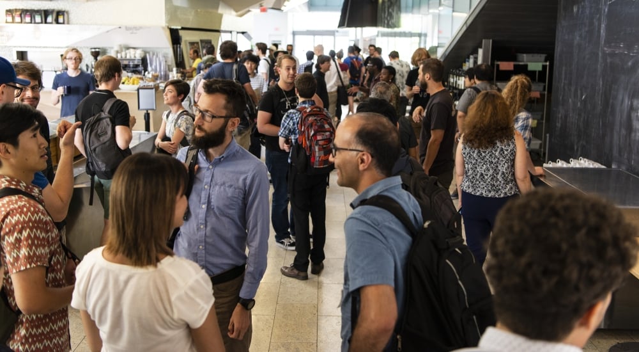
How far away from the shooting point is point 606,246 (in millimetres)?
1045

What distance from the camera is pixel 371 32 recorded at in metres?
27.6

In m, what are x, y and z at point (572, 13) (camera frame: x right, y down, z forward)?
(2.61, -1.68, 6.02)

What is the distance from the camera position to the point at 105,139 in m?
4.32

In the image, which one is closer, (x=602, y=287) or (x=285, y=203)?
(x=602, y=287)

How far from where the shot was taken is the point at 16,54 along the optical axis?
528 inches

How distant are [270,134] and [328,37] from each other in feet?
119

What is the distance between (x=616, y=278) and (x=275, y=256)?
14.8 feet

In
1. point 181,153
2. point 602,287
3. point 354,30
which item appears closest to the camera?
point 602,287

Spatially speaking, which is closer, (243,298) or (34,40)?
(243,298)

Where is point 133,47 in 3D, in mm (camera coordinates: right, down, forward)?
(-4366, -3013, 13688)

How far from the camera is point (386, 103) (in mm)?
4395

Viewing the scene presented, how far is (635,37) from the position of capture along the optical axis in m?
4.61

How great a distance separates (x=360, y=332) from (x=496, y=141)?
8.05ft

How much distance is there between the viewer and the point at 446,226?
2.39m

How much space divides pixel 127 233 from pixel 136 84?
10051 millimetres

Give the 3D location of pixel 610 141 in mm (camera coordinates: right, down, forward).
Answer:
(2538, -298, 5074)

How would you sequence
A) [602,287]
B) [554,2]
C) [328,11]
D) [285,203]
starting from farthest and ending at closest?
[328,11] → [554,2] → [285,203] → [602,287]

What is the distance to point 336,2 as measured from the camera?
40.1 metres

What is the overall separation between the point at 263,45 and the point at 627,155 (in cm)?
937

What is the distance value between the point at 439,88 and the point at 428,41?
10169 millimetres

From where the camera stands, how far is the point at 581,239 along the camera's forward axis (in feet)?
3.40

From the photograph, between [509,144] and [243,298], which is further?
[509,144]
